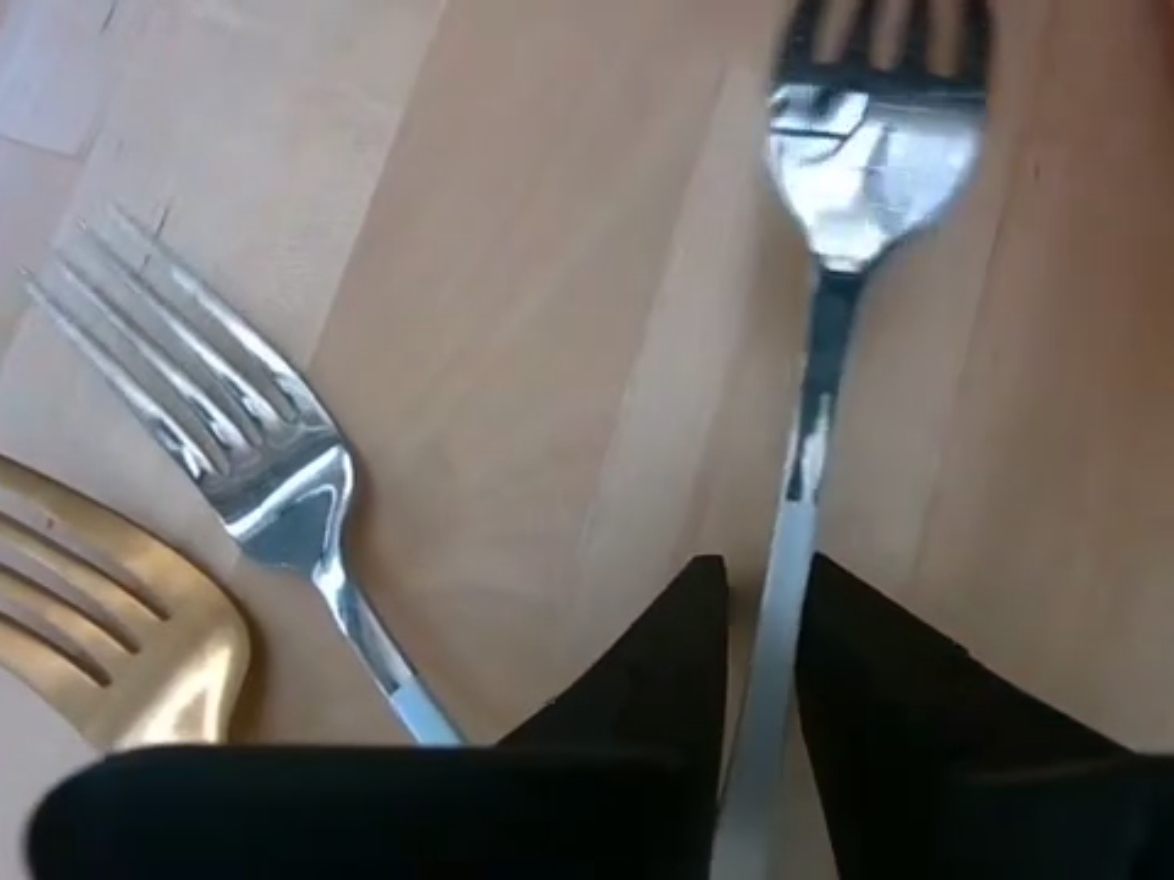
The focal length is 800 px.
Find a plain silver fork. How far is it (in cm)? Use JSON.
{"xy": [228, 411], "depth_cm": 11.6}
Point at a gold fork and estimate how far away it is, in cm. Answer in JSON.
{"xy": [138, 668], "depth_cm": 10.7}
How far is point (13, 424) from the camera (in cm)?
11.8
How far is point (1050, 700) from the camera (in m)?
0.106
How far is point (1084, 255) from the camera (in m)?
0.115
